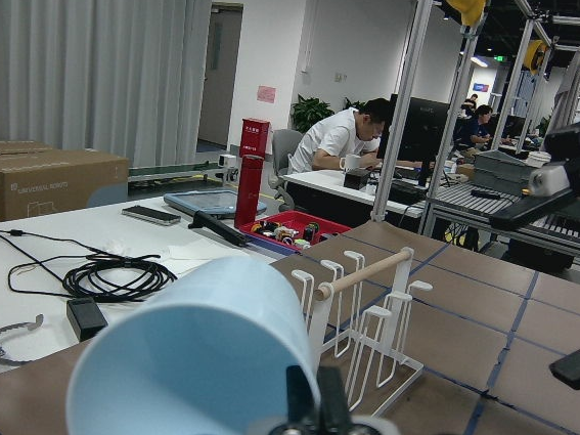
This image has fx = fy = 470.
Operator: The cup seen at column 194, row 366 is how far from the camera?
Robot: 0.200 m
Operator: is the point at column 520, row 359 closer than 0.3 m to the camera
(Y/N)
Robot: N
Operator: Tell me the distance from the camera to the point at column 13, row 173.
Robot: 2.525 m
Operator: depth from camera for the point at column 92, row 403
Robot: 0.157 m
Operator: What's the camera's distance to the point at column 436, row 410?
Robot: 0.629 m
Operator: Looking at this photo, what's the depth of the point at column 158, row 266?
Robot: 1.066 m
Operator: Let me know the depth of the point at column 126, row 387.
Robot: 0.170 m
